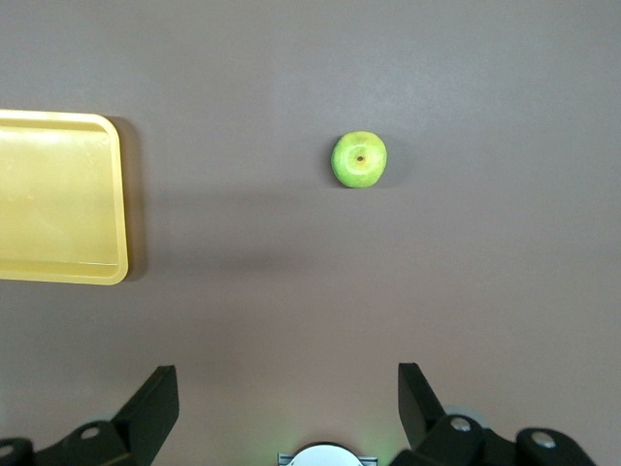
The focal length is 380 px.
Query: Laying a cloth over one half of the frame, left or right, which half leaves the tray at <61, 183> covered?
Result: left
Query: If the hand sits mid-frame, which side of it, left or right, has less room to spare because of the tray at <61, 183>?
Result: left
